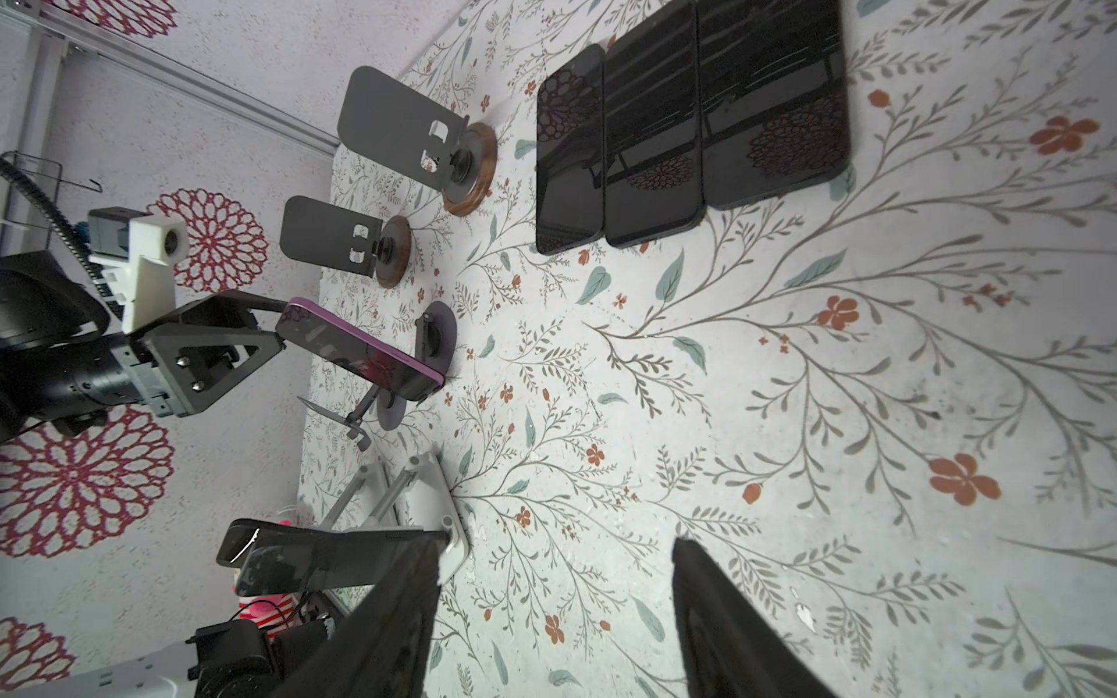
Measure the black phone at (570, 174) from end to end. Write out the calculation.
True size ≈ 15.2 cm
Edges: (570, 61), (570, 248)
Size in pixels = 248 − 61 = 187 px
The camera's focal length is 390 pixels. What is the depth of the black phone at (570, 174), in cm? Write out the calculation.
Distance = focal length × true size ÷ size in pixels = 390 × 15.2 ÷ 187 = 31.7 cm
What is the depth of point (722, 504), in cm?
21.3
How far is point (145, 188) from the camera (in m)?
0.632
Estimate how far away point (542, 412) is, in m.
0.313
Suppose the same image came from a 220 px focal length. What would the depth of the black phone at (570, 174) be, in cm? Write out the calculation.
Distance = focal length × true size ÷ size in pixels = 220 × 15.2 ÷ 187 = 17.9 cm
